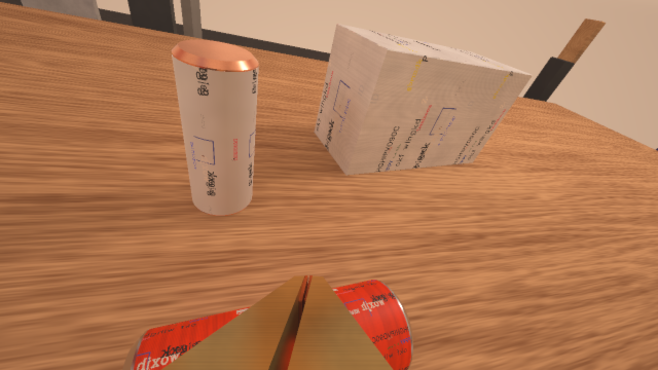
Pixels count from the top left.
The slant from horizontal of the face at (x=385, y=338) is 31 degrees.
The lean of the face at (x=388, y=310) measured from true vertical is 85 degrees.
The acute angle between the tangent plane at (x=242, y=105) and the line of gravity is 0 degrees.
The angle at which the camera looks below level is 37 degrees.
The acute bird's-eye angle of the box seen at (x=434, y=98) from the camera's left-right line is 25 degrees.
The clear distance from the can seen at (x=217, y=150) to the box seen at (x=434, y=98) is 5 inches.
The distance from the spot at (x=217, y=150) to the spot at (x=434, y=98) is 10 inches.
